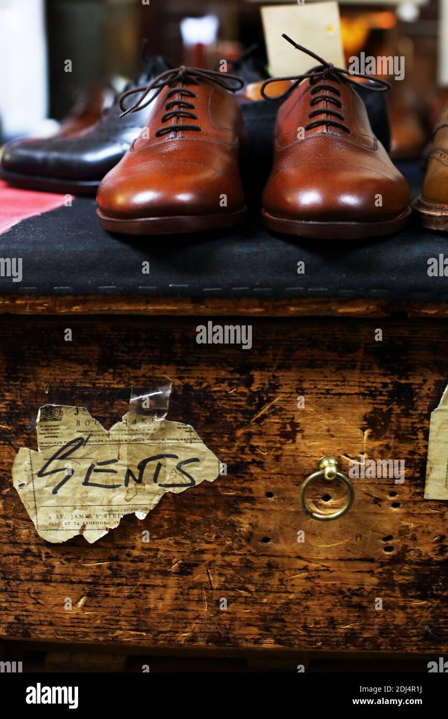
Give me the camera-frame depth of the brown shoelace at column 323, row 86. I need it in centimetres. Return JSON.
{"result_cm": 68.7}
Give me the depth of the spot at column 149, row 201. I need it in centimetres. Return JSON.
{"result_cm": 60.3}
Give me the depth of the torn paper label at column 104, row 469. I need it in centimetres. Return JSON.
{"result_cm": 65.8}
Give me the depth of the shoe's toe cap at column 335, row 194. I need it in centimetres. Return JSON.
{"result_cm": 60.0}
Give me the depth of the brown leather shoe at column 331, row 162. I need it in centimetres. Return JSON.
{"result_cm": 62.3}
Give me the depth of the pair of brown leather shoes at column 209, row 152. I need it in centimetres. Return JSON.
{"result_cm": 63.8}
